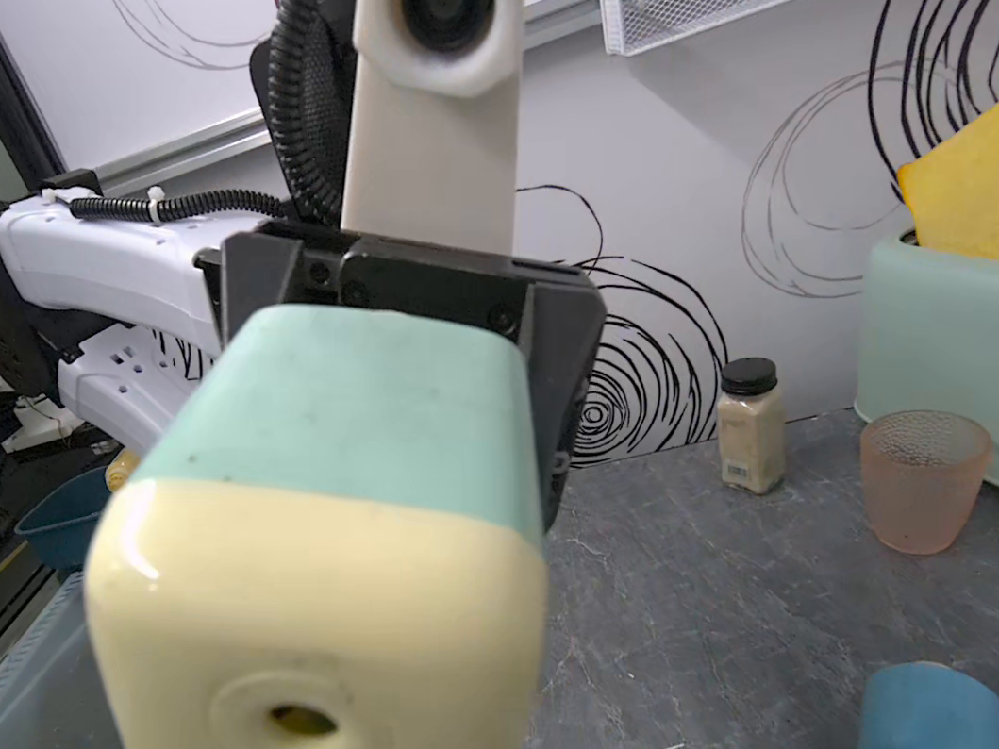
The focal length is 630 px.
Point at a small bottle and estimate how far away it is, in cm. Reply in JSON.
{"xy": [753, 417], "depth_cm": 52.8}
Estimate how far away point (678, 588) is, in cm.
50.6
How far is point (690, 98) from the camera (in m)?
0.576
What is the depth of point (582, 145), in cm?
60.1
